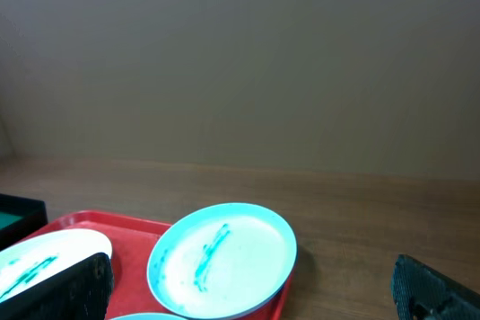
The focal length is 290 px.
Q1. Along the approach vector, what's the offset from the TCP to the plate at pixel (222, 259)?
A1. Still 0.212 metres.

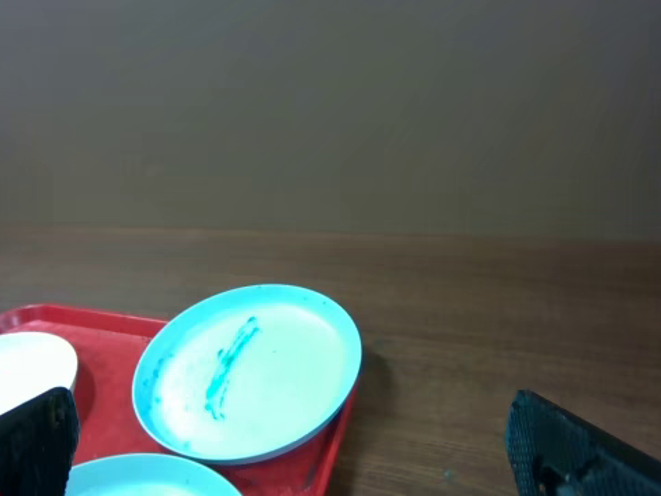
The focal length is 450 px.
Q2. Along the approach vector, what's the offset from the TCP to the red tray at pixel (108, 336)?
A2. Still 0.303 metres.

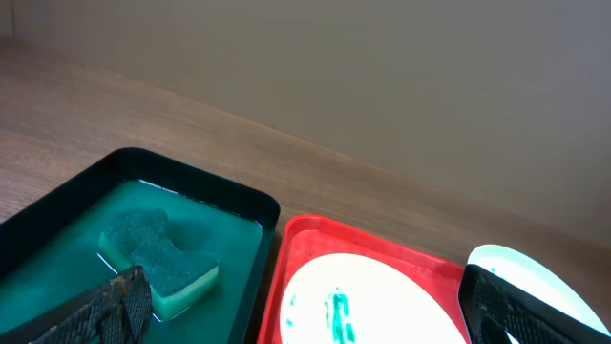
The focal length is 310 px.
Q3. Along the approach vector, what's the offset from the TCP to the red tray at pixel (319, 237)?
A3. Still 0.236 metres.

